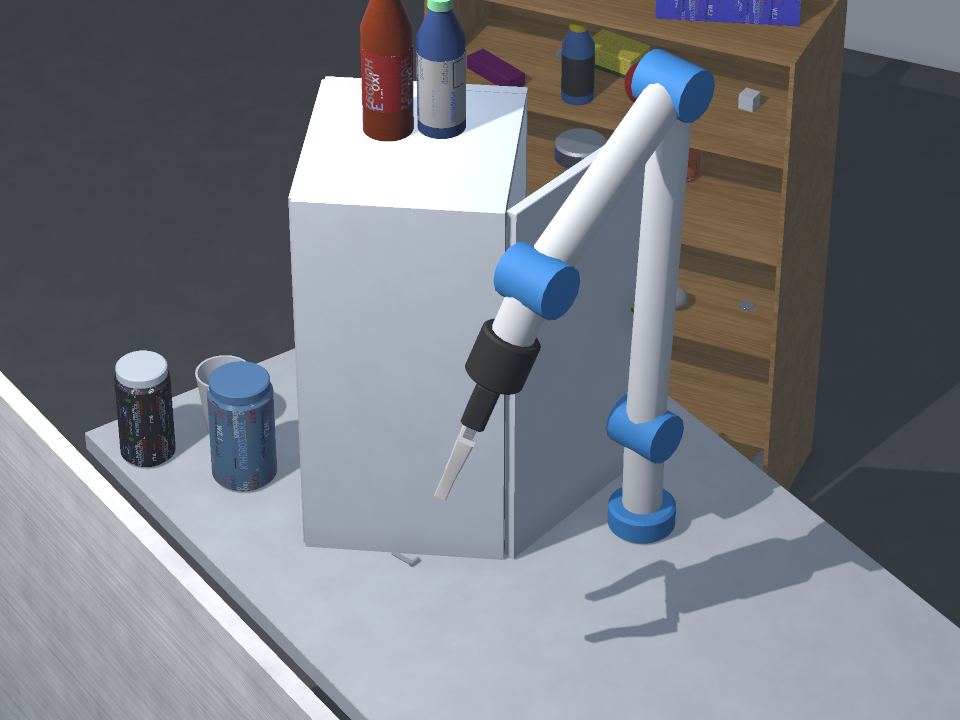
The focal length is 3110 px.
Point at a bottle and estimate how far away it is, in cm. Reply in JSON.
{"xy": [441, 72], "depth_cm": 358.2}
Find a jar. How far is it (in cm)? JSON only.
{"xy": [242, 426], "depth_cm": 385.0}
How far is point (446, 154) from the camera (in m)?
3.609
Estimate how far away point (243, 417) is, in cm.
384.2
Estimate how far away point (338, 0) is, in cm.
655.1
